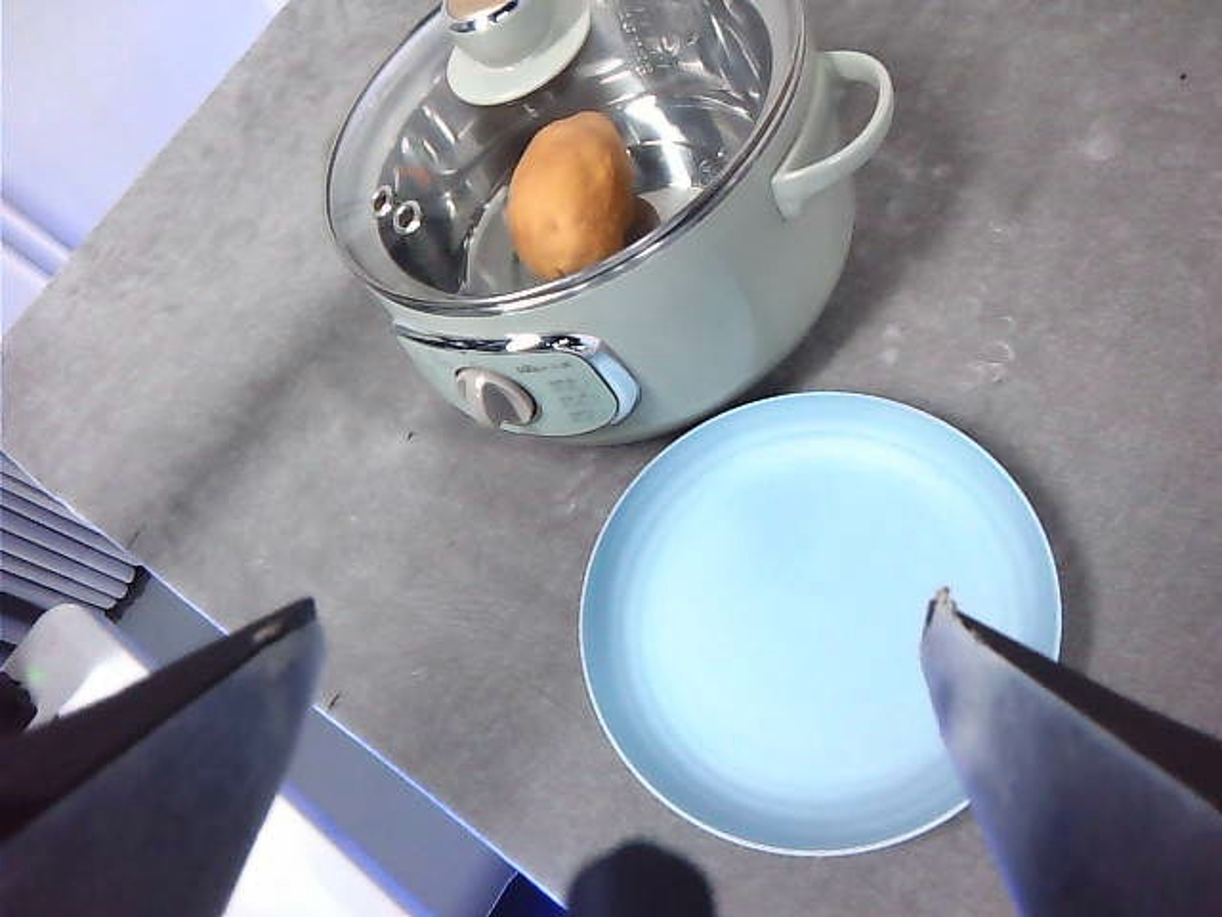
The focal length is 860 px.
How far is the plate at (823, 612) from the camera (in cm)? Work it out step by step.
Real span ~ 19.9 cm
Edge pixels: (686, 817), (940, 420)
Apparent span = sqrt((940 - 686)**2 + (817 - 420)**2) = 471 px
Distance from the camera = focal length * real span / apparent span = 860 * 19.9 / 471 = 36.3 cm
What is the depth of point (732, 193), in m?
0.339
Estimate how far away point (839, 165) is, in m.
0.340
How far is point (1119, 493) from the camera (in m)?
0.358
